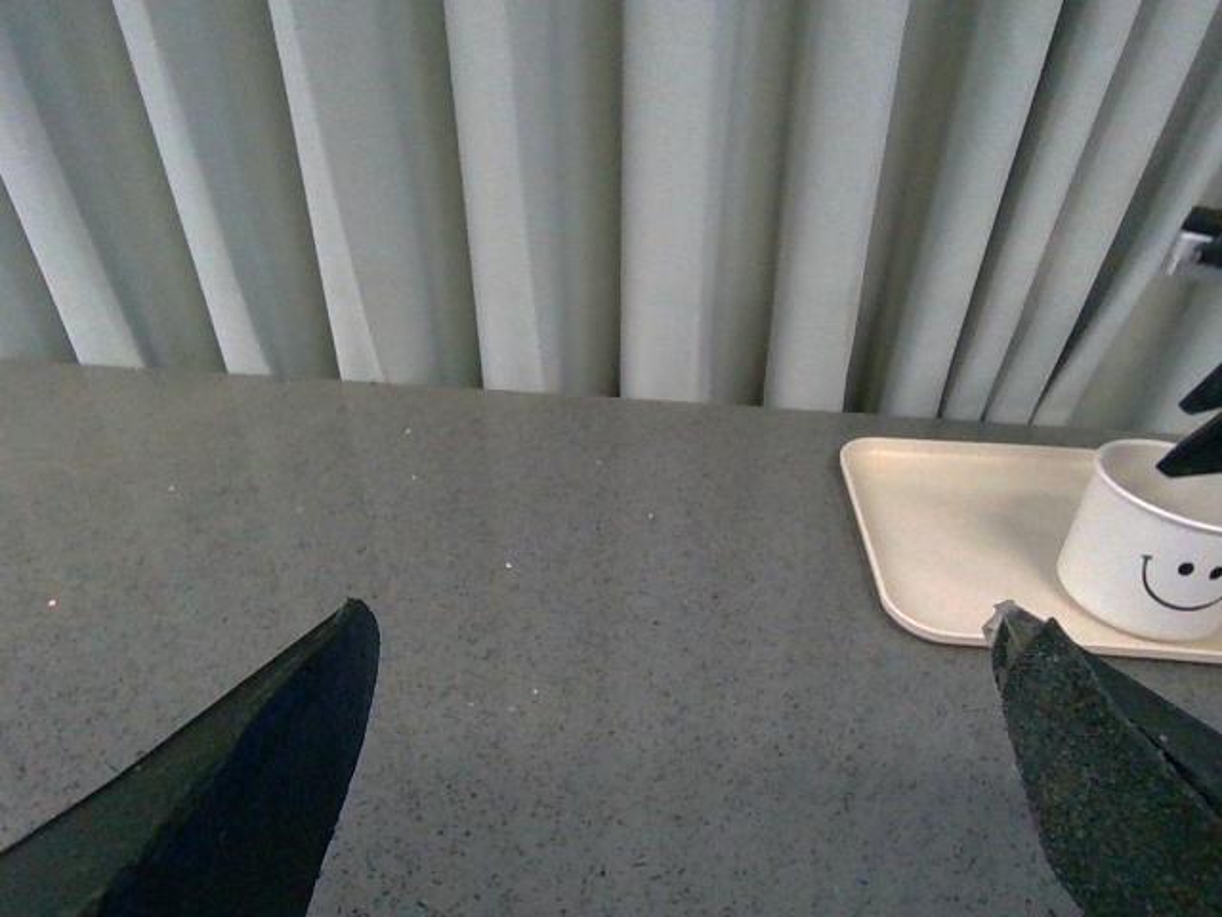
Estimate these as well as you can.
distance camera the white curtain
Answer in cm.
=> approximately 56 centimetres
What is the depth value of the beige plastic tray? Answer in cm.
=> approximately 52 centimetres
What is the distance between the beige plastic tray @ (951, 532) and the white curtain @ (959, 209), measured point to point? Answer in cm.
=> approximately 24 centimetres
